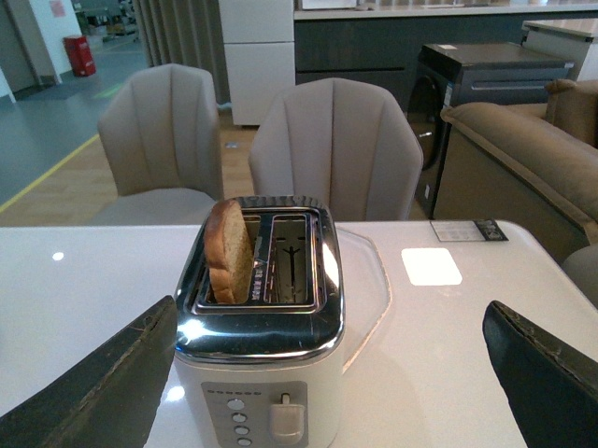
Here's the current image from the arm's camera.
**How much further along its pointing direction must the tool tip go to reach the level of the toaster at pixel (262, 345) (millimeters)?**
122mm

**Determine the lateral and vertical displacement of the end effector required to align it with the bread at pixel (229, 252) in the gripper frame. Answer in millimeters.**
left 74mm and down 124mm

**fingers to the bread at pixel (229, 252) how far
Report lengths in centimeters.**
25.8cm

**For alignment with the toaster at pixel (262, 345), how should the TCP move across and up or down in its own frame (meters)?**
left 0.036m and down 0.147m

